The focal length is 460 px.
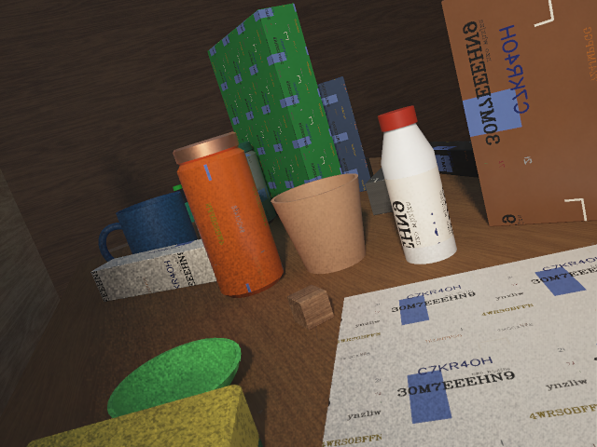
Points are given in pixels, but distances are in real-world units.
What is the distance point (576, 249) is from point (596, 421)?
0.584ft

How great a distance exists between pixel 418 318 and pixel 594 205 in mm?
183

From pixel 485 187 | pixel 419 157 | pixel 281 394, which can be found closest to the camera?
pixel 281 394

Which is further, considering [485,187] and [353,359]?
[485,187]

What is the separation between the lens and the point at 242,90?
2.308 feet

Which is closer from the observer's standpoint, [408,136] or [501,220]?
[408,136]

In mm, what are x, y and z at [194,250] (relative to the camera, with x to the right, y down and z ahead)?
(-115, 29, 511)

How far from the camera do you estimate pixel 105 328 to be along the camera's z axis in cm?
47.6

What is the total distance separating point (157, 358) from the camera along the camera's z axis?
12.62 inches

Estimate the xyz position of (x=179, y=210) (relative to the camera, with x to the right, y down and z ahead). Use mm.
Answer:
(-163, -17, 633)

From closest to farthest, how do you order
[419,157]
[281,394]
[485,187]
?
[281,394], [419,157], [485,187]

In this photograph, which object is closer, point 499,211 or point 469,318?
point 469,318

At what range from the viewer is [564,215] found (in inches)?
14.97

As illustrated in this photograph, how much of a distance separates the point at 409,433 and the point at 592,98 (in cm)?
28.2

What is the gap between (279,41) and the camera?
60.5cm

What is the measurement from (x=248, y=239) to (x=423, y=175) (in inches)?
6.47

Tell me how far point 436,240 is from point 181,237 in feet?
1.212

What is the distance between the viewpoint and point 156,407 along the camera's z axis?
221 millimetres

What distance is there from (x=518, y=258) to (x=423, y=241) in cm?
7.1

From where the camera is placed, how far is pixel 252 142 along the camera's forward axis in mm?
744

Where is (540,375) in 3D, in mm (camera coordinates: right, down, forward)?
(114, 72, 218)

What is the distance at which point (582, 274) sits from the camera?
0.968 feet

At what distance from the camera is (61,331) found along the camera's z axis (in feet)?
1.674
